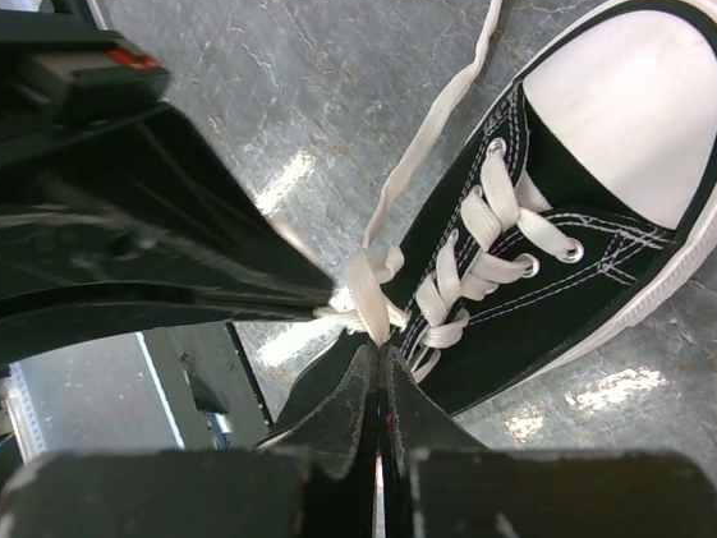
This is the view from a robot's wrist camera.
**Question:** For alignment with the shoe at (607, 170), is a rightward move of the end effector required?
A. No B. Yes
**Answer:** B

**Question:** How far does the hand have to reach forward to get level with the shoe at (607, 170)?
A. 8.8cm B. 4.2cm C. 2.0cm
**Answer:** B

